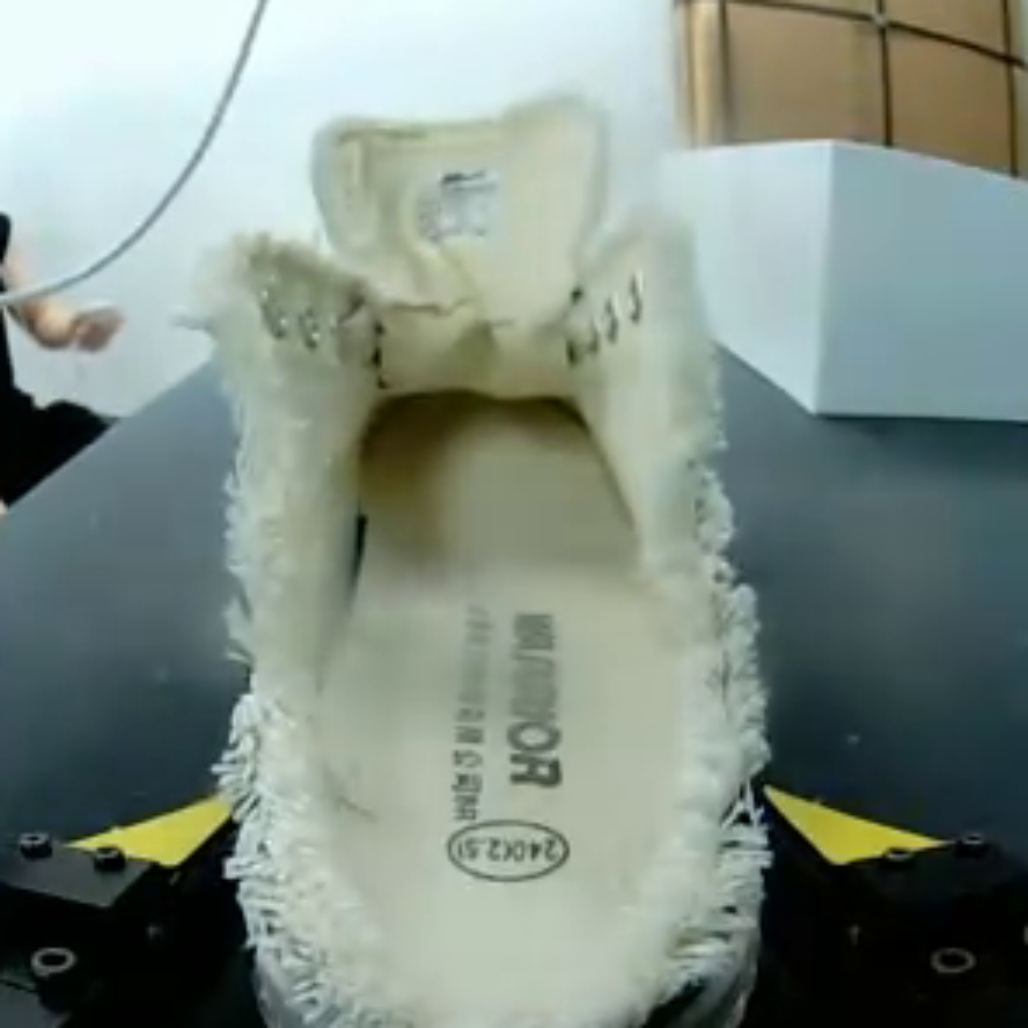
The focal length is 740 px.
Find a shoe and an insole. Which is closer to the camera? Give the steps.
Shoe: at (501, 852), depth ≈ 10.1 cm
Insole: at (501, 692), depth ≈ 13.0 cm
Compare the depths: 10.1 < 13.0
Closer: shoe
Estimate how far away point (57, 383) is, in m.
1.55
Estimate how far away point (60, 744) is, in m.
0.15
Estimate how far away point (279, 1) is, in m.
1.18
